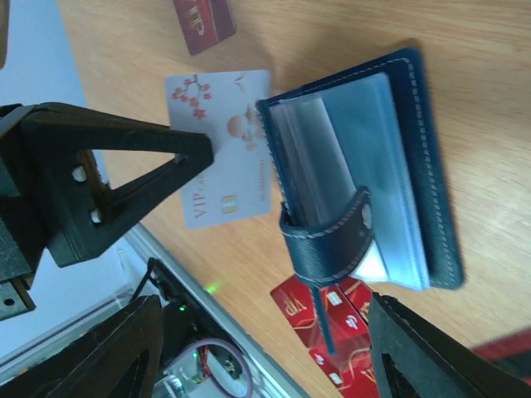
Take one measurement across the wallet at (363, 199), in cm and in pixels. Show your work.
Physical size: about 6.7 cm
Endpoints: (280, 216), (445, 184)
Size in pixels = sqrt((445 - 280)^2 + (216 - 184)^2) = 168 px
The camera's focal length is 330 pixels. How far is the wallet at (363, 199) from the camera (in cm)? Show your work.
Distance from the camera = focal length * physical size / size in pixels = 330 * 6.7 / 168 = 13.2 cm
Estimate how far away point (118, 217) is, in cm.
15.3
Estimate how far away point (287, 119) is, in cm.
14.7
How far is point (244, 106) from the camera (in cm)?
17.1
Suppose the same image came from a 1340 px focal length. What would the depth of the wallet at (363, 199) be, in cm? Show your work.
Distance from the camera = focal length * physical size / size in pixels = 1340 * 6.7 / 168 = 53.4 cm
